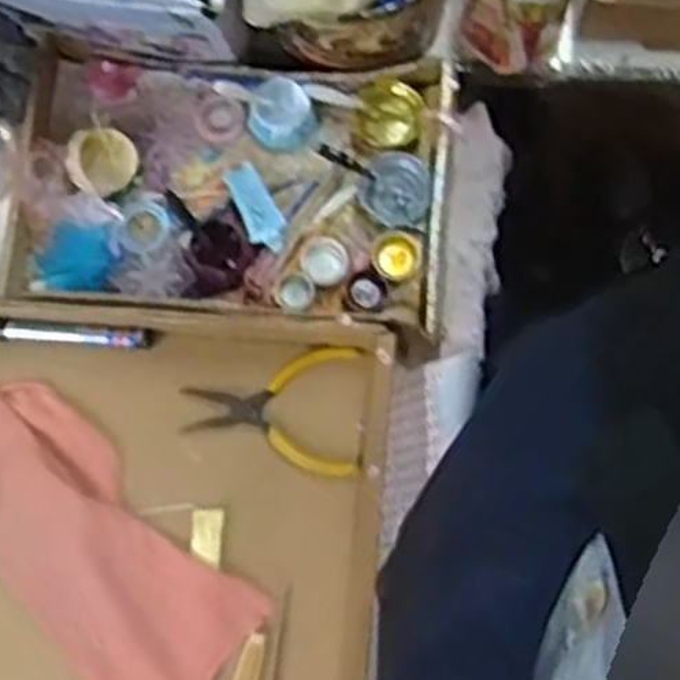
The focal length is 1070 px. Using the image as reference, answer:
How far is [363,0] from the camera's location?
2.144 feet

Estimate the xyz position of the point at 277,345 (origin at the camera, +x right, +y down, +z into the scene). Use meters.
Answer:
(-0.043, 0.004, 0.736)

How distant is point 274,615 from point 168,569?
7.4 cm

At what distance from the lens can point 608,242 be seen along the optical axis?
1.339 metres

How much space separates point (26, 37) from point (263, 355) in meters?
0.277

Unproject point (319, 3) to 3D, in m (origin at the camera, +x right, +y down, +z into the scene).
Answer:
(-0.013, -0.205, 0.642)

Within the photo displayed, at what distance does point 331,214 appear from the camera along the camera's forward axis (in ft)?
2.471

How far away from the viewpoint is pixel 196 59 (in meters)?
0.728

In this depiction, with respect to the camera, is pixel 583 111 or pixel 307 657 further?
pixel 583 111

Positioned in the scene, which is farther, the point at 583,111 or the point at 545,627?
the point at 583,111

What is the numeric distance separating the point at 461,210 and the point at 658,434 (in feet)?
1.565

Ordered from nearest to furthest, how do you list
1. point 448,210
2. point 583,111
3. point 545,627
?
1. point 545,627
2. point 448,210
3. point 583,111

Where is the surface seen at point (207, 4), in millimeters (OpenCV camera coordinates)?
(-77, -194, 612)

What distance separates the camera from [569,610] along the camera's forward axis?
0.292m

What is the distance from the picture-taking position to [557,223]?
1.362 m

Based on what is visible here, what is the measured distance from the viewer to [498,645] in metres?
0.303

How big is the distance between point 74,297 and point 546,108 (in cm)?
51.6

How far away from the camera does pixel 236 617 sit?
2.313 feet

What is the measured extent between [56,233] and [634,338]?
515mm

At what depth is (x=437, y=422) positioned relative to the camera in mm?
710

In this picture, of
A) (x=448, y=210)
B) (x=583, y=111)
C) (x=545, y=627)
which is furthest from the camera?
(x=583, y=111)

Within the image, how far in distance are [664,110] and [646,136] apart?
0.051m
